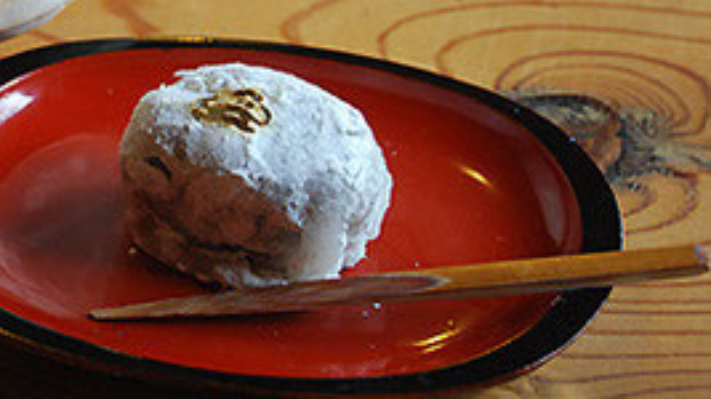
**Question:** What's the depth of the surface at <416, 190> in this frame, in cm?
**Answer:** approx. 43.7 cm

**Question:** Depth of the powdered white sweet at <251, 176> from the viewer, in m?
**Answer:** approx. 0.407 m

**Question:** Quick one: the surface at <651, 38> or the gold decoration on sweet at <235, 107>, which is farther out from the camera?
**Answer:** the surface at <651, 38>

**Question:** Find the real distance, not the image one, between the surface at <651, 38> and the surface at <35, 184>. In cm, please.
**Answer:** approx. 14.0 cm

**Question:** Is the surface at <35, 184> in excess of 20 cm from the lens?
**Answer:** yes

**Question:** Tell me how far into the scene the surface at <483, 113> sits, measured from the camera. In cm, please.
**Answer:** approx. 44.4 cm

